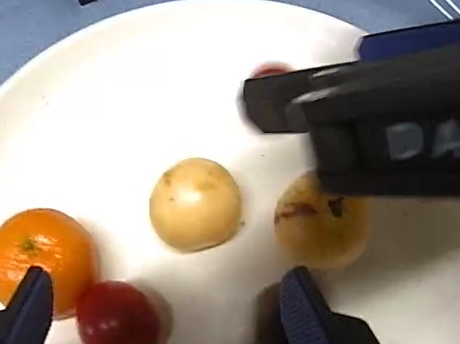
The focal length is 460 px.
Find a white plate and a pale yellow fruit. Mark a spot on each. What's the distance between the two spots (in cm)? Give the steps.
White plate: pixel (91, 100), depth ~ 23.4 cm
Pale yellow fruit: pixel (193, 204), depth ~ 17.4 cm
Gap in the image plane ~ 6.8 cm
Depth gap = 23.4 - 17.4 = 6.0 cm
Distance = sqrt(gap in the image plane**2 + depth gap**2) = sqrt(6.8**2 + 6.0**2) = 9.1 cm
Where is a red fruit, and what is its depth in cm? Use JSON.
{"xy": [118, 322], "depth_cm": 15.6}
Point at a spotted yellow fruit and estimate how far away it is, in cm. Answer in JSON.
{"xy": [320, 231], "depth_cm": 16.5}
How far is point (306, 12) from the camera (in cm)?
22.7
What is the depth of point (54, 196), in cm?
21.4
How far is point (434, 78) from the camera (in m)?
0.062
